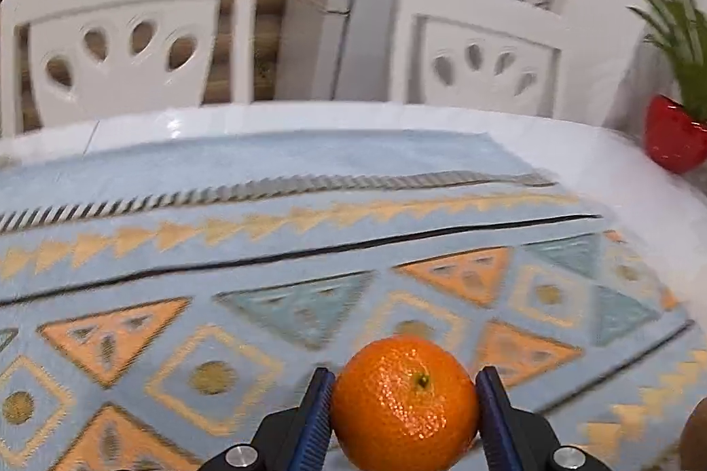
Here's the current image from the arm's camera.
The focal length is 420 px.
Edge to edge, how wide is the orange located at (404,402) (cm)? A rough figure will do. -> The physical width of the orange located at (404,402) comes out to 4 centimetres.
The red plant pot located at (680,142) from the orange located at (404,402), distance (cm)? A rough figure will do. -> The distance of the red plant pot located at (680,142) from the orange located at (404,402) is about 73 centimetres.
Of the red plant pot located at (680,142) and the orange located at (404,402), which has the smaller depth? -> Of the red plant pot located at (680,142) and the orange located at (404,402), nearest the camera position is the orange.
